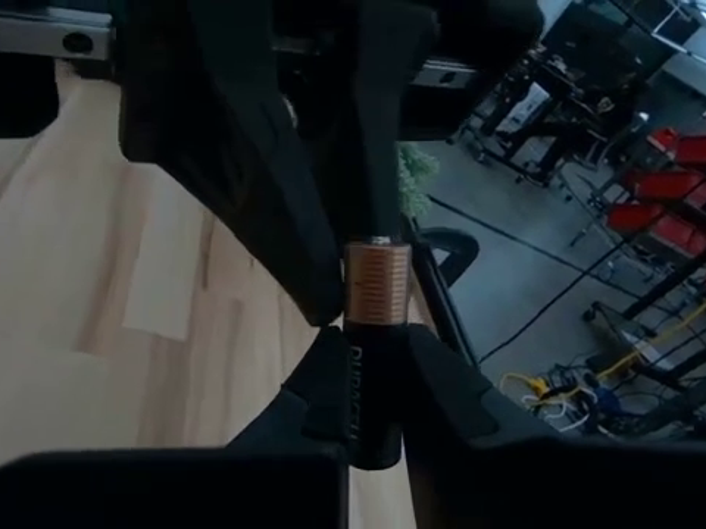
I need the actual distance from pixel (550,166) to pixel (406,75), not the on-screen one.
4.80 meters
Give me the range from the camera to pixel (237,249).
0.40 meters
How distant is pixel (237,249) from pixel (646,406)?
2.71 meters
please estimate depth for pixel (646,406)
2.49 meters
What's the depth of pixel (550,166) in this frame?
4.51 meters
